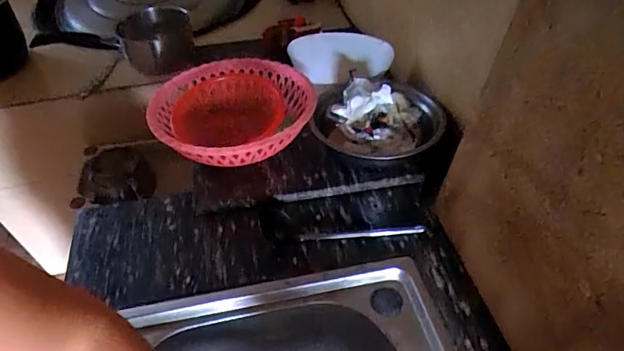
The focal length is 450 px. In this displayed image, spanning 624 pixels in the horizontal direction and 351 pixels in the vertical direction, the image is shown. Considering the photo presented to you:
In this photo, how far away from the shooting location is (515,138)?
19.38 inches

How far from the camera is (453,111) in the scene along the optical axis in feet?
2.040

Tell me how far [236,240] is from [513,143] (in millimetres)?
361

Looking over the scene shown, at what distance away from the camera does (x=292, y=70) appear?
2.430ft

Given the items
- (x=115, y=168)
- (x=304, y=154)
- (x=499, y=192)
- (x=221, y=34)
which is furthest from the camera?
(x=221, y=34)

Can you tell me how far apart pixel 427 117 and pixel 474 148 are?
168 mm

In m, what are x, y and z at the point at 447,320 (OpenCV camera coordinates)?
(0.160, 0.173, 0.564)

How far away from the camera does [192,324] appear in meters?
0.565

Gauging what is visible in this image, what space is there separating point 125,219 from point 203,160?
150mm

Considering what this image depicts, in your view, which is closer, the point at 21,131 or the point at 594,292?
the point at 594,292

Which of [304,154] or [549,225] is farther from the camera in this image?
[304,154]

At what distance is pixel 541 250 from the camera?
1.509ft

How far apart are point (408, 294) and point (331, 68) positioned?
420 millimetres

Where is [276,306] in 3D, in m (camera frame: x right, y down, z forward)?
(-0.045, 0.165, 0.578)

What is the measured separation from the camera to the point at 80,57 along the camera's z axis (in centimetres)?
100.9

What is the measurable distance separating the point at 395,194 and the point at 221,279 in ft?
0.911

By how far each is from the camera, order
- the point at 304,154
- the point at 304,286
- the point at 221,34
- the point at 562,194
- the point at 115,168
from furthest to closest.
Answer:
the point at 221,34, the point at 115,168, the point at 304,154, the point at 304,286, the point at 562,194

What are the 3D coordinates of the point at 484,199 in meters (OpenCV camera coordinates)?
(0.199, 0.027, 0.547)

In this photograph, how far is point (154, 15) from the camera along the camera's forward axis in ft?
3.254

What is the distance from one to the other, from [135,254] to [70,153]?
512mm

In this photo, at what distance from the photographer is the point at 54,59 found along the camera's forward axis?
3.278 feet

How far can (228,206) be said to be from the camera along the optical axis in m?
0.662

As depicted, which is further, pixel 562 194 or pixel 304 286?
pixel 304 286
